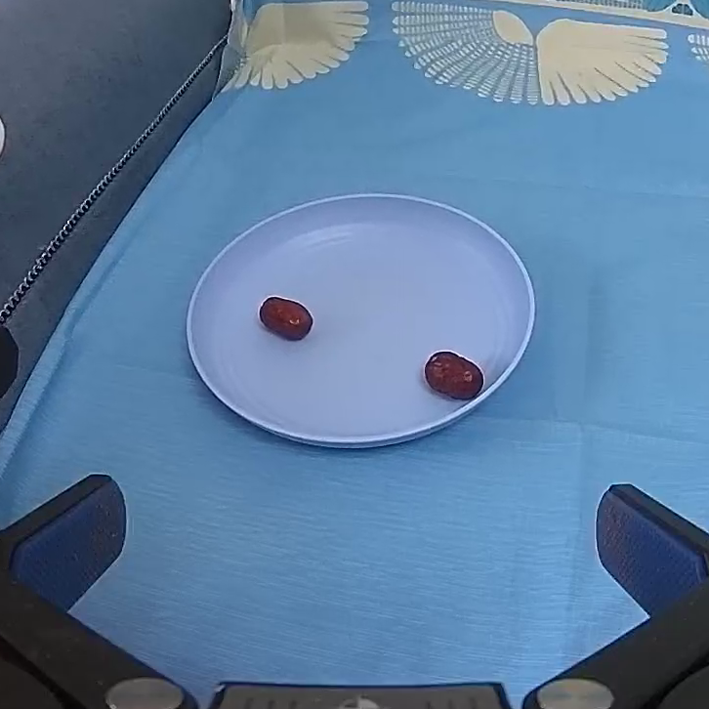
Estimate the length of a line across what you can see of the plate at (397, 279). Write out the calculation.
Actual size ~ 19.8 cm
Edges: (187, 320), (533, 320)
Size in the image = 533 - 187 = 346 px
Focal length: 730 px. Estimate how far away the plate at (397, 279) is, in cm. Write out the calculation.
Distance = focal length * actual size / size in the image = 730 * 19.8 / 346 = 41.8 cm
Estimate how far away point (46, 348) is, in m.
0.420
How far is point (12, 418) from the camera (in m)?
0.381
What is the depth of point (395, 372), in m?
0.404
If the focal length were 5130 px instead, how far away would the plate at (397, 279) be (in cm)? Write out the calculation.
Distance = focal length * actual size / size in the image = 5130 * 19.8 / 346 = 293.6 cm
